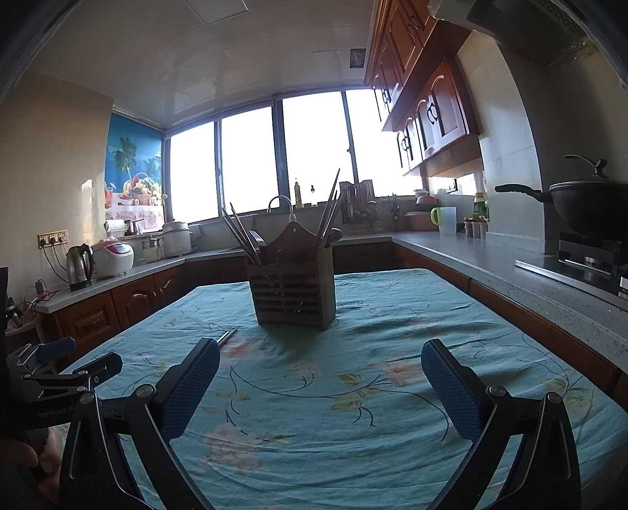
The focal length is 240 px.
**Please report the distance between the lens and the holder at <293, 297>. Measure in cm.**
40.5

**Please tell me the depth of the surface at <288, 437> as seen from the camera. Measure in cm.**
17.4

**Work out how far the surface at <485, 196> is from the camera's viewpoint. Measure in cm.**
104.1

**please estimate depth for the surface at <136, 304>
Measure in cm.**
102.6

